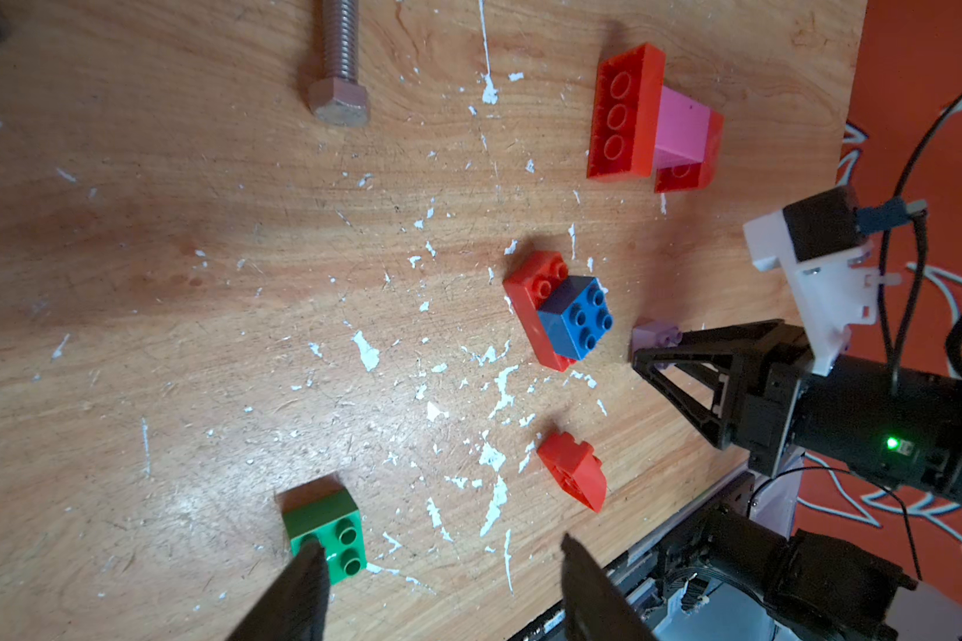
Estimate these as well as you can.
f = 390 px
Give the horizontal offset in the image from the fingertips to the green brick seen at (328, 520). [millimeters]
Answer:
left by 49 millimeters
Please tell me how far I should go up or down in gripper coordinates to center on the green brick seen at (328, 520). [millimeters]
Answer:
down by 61 millimeters
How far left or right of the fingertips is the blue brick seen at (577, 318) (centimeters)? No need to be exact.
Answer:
right by 8 centimeters
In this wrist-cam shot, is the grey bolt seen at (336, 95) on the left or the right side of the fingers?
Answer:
left
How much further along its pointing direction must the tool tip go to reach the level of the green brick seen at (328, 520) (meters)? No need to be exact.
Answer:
around 0.06 meters
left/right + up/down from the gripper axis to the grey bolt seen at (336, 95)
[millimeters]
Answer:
left by 37 millimeters / up by 98 millimeters
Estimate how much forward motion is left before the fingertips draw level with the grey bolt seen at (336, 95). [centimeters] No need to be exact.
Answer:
around 10 centimeters
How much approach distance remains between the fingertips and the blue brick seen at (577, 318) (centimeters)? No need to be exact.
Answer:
around 14 centimeters
